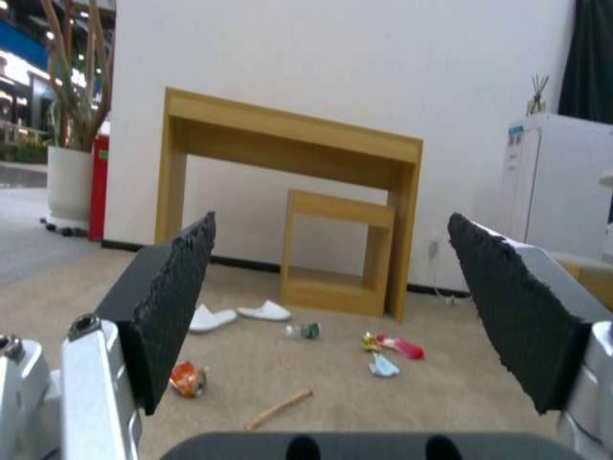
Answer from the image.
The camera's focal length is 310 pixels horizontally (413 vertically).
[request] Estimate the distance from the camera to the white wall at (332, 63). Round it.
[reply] 2.2 metres.
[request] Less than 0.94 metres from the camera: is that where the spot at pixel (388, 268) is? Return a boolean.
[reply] False
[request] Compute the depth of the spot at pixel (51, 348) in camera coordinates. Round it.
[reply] 1.0 metres.
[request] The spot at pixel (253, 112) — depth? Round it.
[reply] 1.6 metres.
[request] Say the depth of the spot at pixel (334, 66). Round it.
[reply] 2.2 metres.
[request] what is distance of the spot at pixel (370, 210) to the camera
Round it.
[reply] 1.7 metres.
